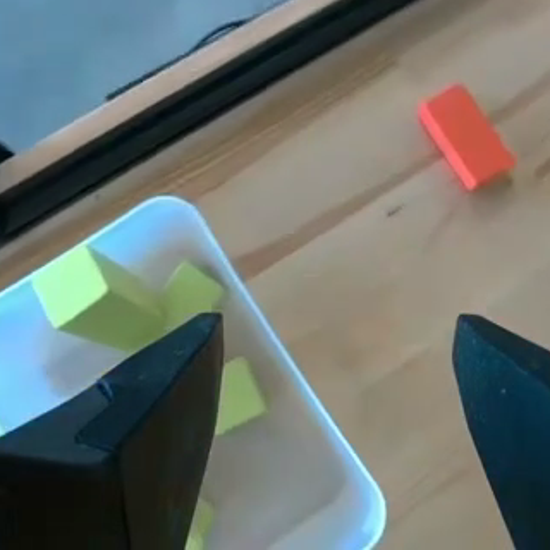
When shrinking the frame from the left edge only, which survives the crop longest, the yellow-green cube block @ (100, 306) or the red bar block @ (456, 122)?
(a) the yellow-green cube block
(b) the red bar block

(b) the red bar block

If I poke the right side of the red bar block @ (456, 122), as seen in the image, does it move closer to the yellow-green cube block @ (100, 306)?
(a) yes
(b) no

(a) yes

